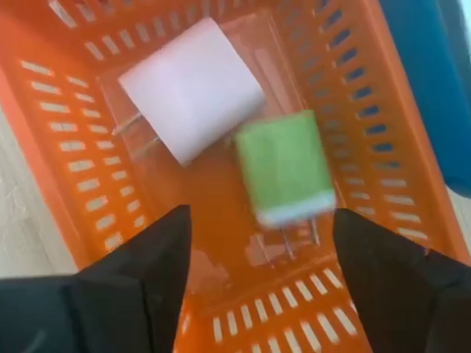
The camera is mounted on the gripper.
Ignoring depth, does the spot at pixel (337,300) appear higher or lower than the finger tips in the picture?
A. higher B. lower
B
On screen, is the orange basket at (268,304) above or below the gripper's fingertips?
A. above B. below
B
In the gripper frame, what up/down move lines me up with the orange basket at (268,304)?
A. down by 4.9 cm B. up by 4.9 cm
A
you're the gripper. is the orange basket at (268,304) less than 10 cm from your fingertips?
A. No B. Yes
B
